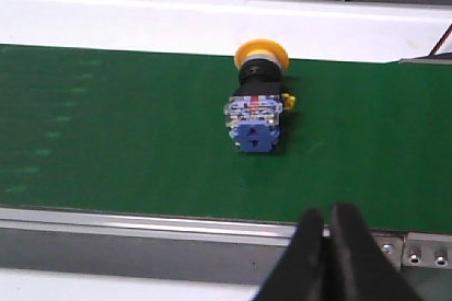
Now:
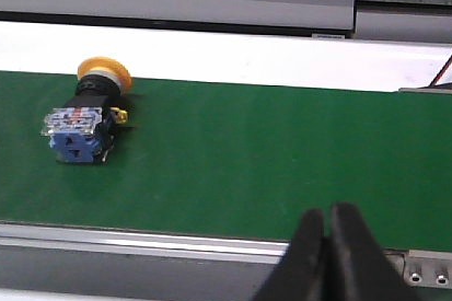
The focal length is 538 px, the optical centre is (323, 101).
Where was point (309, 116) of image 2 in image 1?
[307, 91]
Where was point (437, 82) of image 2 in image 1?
[438, 51]
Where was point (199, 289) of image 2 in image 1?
[198, 268]
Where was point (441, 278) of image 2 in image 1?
[440, 260]
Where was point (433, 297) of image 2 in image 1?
[432, 275]
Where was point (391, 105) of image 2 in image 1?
[391, 78]
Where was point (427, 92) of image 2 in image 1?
[428, 63]
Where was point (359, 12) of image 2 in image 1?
out of view
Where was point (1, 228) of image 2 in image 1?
out of view
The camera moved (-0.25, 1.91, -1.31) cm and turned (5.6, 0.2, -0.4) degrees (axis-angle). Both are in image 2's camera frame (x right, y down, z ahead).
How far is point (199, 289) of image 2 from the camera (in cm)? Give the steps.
Same point in image 1: (198, 268)
Lens distortion: small
Corrected for the turn = (198, 268) rotated by (-5.6, -0.2, 0.4) degrees = (190, 327)
Parallax in y = 327 − 289 = 38 px
Pixels from centre = 327 − 101 = 226 px
Depth = (focal length × move down − pixels from centre × move ahead) / parallax = (538 × 1.91 − 226 × (-1.31)) / 38 = (1027.58 − (-296.06)) / 38 = 1323.64 / 38 = 34.8 cm
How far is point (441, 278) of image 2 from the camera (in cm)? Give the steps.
Same point in image 1: (440, 260)
Lens distortion: small
Corrected for the turn = (440, 260) rotated by (-5.6, -0.2, 0.4) degrees = (441, 320)
Parallax in y = 320 − 278 = 42 px
Pixels from centre = 320 − 101 = 219 px
Depth = (focal length × move down − pixels from centre × move ahead) / parallax = (538 × 1.91 − 219 × (-1.31)) / 42 = (1027.58 − (-286.89)) / 42 = 1314.47 / 42 = 31.3 cm
